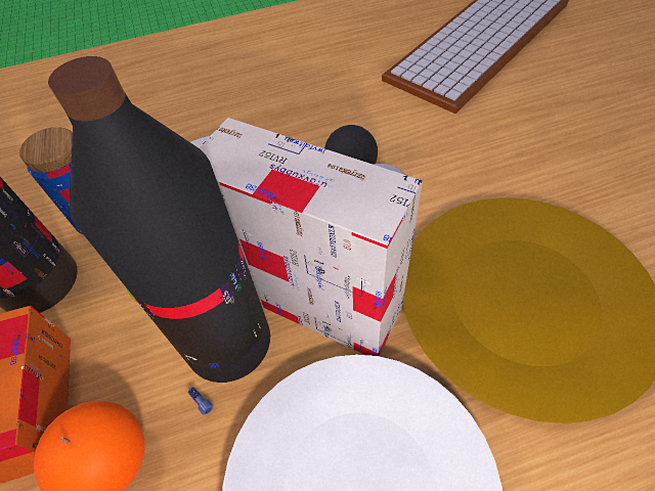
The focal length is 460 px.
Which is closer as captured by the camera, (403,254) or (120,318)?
(403,254)

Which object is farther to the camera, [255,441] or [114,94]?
[255,441]

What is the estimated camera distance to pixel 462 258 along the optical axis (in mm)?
514

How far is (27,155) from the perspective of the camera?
0.471 m

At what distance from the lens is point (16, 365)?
0.393 m

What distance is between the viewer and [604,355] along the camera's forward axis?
43.9cm

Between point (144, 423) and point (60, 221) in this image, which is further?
point (60, 221)

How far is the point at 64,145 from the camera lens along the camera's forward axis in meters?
0.477

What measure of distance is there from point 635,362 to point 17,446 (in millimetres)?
529

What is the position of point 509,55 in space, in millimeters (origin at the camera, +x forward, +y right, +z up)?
(710, 278, 290)

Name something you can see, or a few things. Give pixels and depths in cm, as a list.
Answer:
- bolt [201,401]: 43.2 cm
- keyboard [471,49]: 71.9 cm
- box [318,231]: 32.4 cm
- bottle [160,223]: 26.2 cm

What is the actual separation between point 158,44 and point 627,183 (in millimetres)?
754

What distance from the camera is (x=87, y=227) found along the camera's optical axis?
26.4cm

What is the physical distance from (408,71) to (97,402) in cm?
58.9

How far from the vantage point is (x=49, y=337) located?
446 millimetres

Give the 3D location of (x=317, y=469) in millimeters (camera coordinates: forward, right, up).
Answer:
(399, -8, -192)

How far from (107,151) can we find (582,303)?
45.5 cm

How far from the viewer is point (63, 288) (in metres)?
0.513
